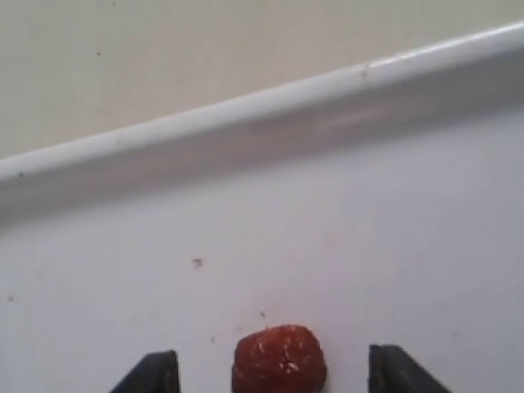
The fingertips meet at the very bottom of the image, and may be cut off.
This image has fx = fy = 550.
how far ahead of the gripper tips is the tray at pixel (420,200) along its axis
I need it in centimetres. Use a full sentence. Along where the gripper points, the separation between its tips and the tray at pixel (420,200) is 3.3 centimetres.
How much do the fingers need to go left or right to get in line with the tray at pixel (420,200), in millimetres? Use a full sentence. The lateral offset of the tray at pixel (420,200) from the gripper fingertips is 38 millimetres to the right.
